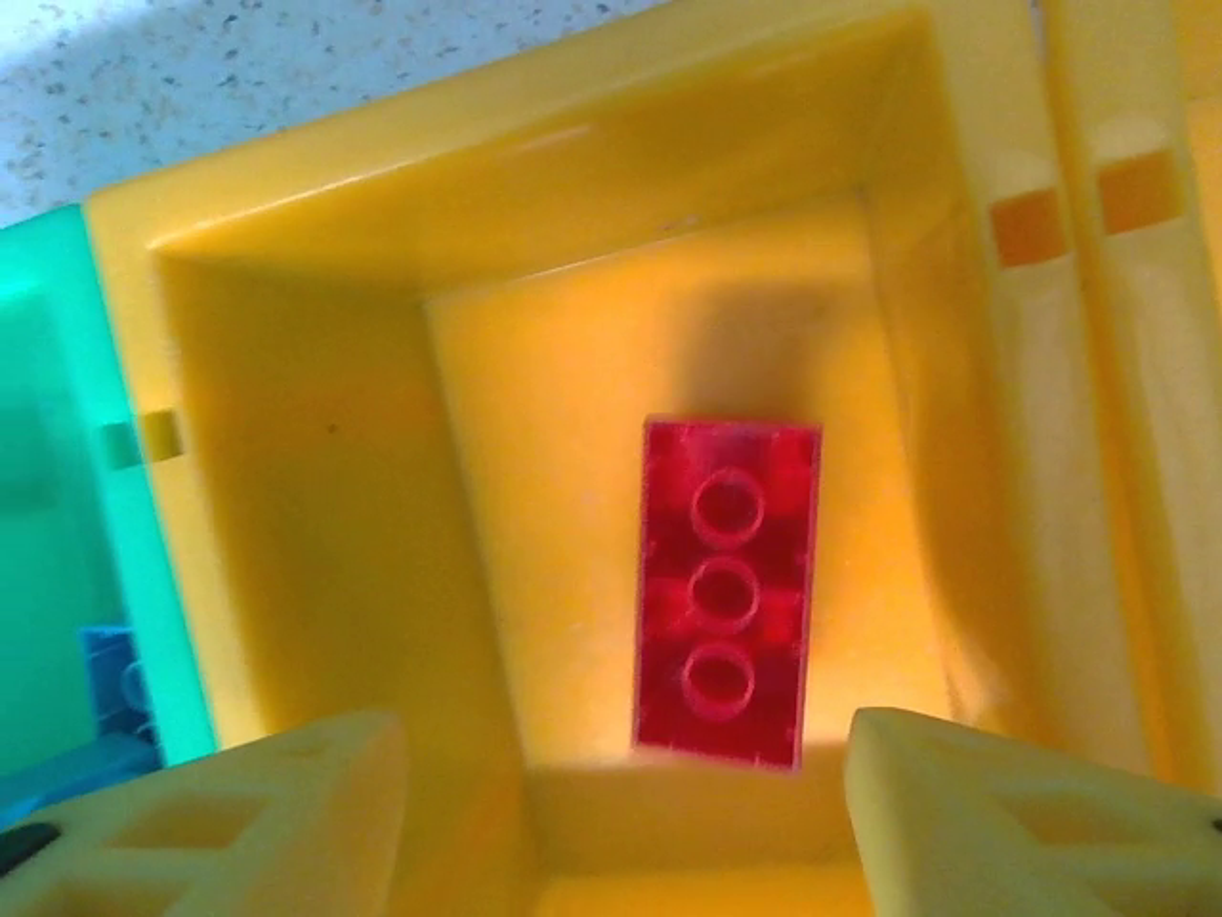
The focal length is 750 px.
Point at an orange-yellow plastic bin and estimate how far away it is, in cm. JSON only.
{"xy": [405, 316], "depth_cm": 16.6}
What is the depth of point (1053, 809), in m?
0.070
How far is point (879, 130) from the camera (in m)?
0.121
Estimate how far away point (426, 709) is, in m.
0.150
